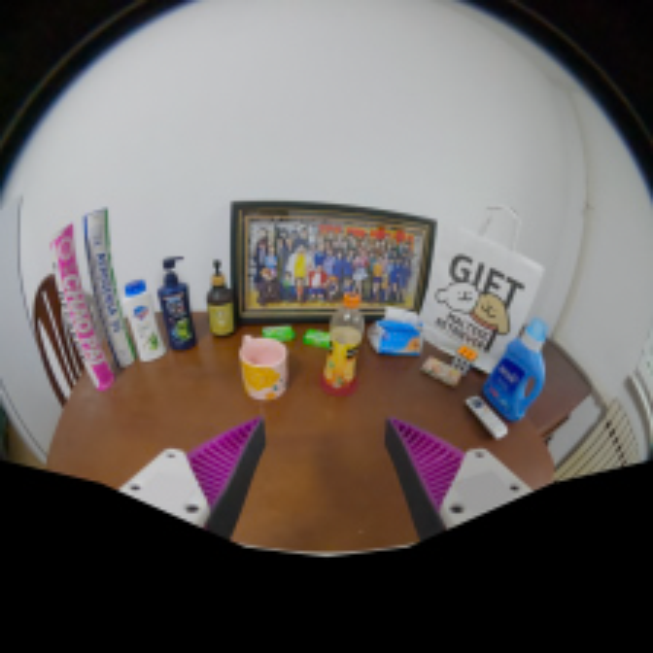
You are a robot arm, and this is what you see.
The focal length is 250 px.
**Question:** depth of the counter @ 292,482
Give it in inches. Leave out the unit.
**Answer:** 13.7

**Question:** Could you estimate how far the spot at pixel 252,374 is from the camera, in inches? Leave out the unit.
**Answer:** 18.2

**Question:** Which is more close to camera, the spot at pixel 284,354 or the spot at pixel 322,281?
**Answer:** spot at pixel 284,354

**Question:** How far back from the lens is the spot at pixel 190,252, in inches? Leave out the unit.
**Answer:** 26.9

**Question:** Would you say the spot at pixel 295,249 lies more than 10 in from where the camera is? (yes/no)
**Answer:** yes

